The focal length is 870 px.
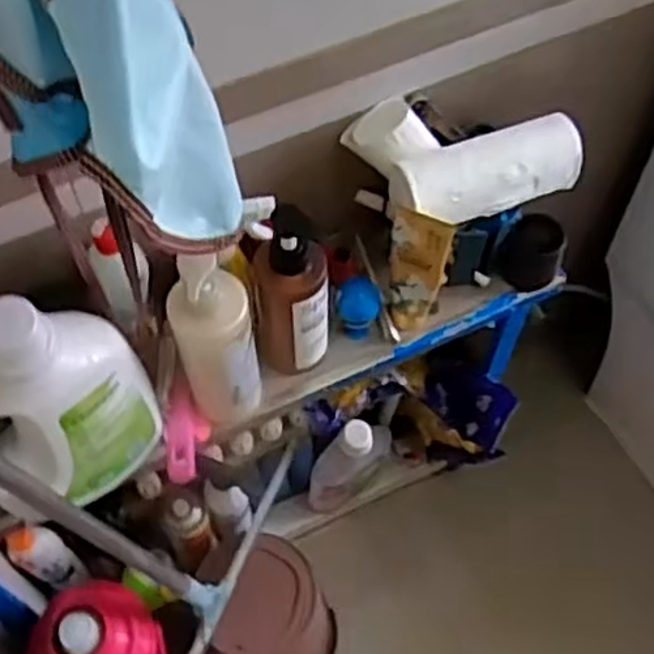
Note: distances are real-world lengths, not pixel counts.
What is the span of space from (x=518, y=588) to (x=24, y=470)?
113.4 cm

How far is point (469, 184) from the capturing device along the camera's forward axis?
31.59 inches

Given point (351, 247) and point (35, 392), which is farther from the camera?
point (351, 247)

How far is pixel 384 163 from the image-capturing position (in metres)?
0.817

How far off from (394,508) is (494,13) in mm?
1010

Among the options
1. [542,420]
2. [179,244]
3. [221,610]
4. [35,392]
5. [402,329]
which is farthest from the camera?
[542,420]

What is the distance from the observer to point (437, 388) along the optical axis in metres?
1.226

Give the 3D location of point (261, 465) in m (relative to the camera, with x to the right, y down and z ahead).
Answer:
(-0.096, 0.202, 1.283)

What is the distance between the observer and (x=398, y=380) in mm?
1175

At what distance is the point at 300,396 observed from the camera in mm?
912

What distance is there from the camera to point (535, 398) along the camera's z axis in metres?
1.542

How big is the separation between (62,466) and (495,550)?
105.9 centimetres

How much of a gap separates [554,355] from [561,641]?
1.745 ft

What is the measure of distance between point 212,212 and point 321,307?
403mm

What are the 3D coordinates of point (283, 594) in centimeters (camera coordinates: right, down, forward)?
(-5.7, 35.3, 116.9)

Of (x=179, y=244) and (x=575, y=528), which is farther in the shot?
(x=575, y=528)

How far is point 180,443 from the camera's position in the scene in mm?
839

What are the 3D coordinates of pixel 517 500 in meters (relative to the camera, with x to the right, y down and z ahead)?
(0.340, 0.310, 1.595)

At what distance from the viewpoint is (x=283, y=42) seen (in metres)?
0.784

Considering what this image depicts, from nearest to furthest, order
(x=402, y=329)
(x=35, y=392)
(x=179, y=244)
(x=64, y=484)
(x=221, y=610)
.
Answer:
(x=179, y=244) → (x=35, y=392) → (x=64, y=484) → (x=402, y=329) → (x=221, y=610)

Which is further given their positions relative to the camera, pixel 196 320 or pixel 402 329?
pixel 402 329

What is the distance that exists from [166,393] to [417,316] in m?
0.267

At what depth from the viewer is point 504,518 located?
160.9 cm
